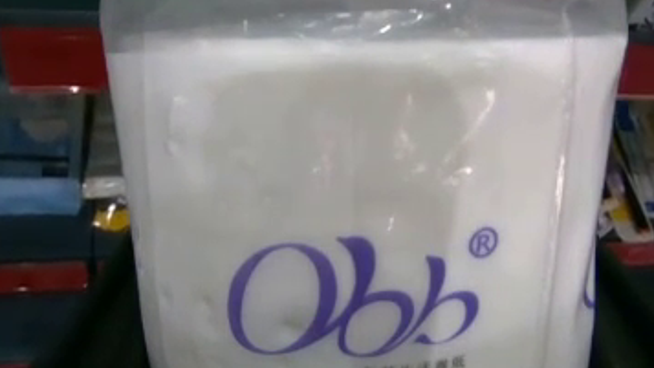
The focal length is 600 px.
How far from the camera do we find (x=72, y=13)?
13.08 inches

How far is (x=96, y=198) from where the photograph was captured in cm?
69.6

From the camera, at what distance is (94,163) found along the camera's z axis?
699 millimetres

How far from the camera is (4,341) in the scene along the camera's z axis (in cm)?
95.1

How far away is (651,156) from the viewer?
0.89 meters

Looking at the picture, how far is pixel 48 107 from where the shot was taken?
0.72 meters

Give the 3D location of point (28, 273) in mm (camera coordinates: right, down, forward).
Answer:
(-355, 107, 683)

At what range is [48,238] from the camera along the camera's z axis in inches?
27.13

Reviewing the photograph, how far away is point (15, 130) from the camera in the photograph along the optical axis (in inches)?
27.44

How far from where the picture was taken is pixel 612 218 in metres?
0.84

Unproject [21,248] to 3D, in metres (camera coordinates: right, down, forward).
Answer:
(-0.360, 0.076, 0.677)

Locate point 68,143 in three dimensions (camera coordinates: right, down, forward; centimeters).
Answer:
(-31.1, -4.6, 70.5)
